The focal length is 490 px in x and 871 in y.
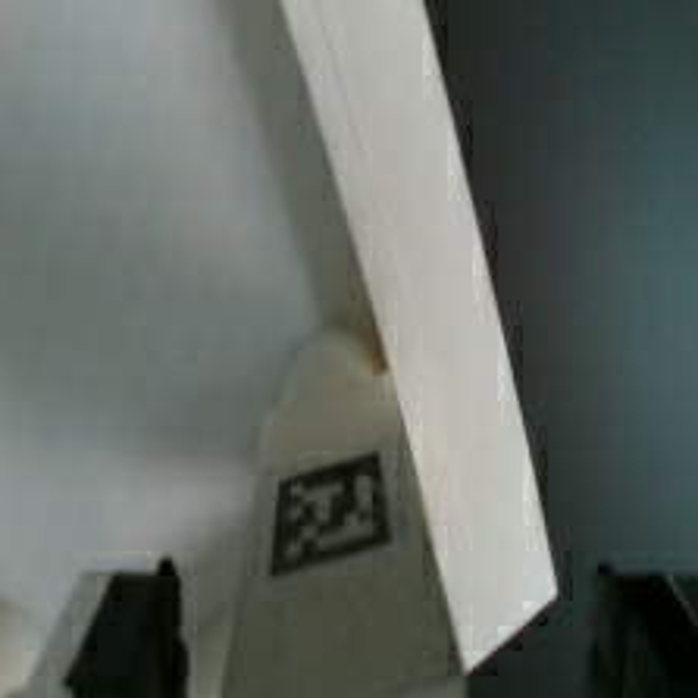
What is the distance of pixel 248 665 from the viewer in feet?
0.23

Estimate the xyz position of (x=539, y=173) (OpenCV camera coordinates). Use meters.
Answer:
(0.056, -0.029, 0.145)

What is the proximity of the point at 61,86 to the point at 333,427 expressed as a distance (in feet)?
0.28

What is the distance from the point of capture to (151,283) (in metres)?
0.14

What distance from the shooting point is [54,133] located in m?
0.13

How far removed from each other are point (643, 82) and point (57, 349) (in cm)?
17.2

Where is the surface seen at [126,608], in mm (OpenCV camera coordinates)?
(-33, 22, 74)

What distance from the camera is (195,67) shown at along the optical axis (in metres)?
0.13

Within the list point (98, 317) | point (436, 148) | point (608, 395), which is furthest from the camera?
point (608, 395)

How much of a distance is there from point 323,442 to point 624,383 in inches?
4.23

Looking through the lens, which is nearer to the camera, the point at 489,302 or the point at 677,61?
the point at 489,302

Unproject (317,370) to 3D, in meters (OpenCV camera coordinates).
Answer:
(-0.008, 0.003, 0.129)

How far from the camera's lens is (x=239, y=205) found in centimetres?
13.5

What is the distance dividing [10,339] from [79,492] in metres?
0.03

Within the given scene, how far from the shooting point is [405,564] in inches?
3.01

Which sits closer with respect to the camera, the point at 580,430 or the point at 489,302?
the point at 489,302

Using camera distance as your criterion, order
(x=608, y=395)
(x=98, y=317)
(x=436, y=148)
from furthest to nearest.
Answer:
(x=608, y=395) → (x=98, y=317) → (x=436, y=148)

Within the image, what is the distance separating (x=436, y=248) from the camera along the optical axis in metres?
0.12

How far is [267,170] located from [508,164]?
6.9cm

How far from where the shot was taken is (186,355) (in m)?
0.14

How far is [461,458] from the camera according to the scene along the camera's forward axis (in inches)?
4.95

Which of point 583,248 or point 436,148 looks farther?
point 583,248
